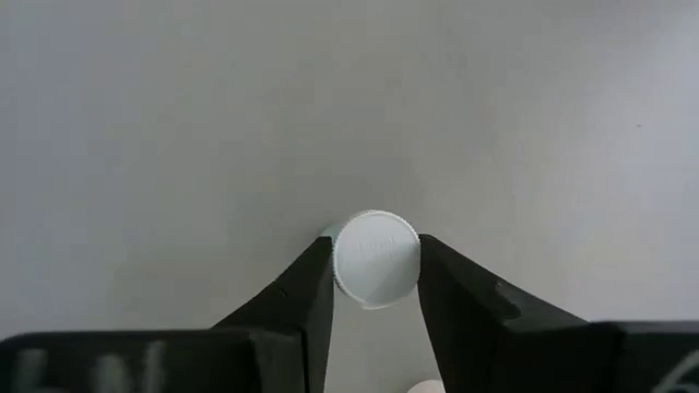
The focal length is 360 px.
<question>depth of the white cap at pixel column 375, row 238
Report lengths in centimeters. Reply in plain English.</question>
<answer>From where the picture was taken, the white cap at pixel column 375, row 238 is about 8.9cm away.</answer>
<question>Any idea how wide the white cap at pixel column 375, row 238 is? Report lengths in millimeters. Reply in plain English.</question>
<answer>The estimated width of the white cap at pixel column 375, row 238 is 23mm.</answer>
